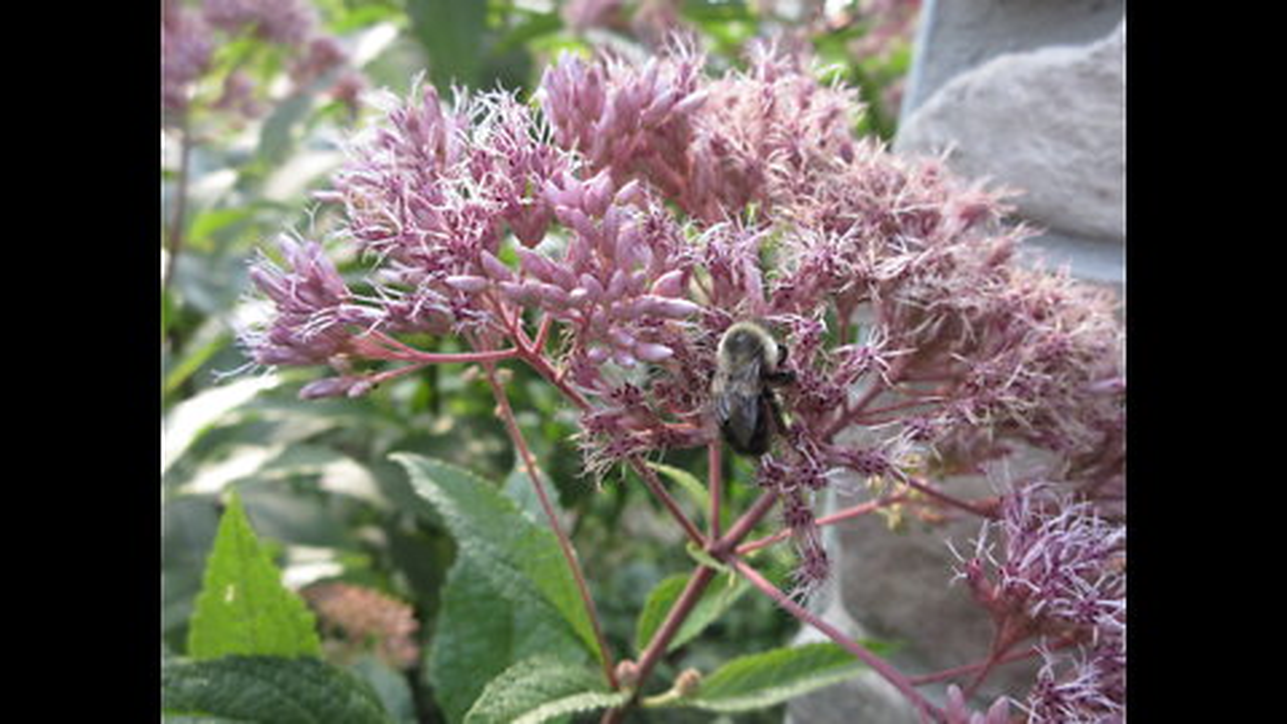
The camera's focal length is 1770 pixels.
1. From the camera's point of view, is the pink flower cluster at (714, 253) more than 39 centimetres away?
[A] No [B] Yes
[A]
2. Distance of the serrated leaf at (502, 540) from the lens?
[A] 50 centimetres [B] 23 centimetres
[B]
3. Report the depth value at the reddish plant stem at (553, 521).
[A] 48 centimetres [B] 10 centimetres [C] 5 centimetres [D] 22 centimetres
[D]
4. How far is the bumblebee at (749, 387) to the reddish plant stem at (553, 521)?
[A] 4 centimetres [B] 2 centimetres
[A]
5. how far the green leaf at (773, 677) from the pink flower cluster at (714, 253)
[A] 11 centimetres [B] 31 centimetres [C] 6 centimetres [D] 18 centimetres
[C]
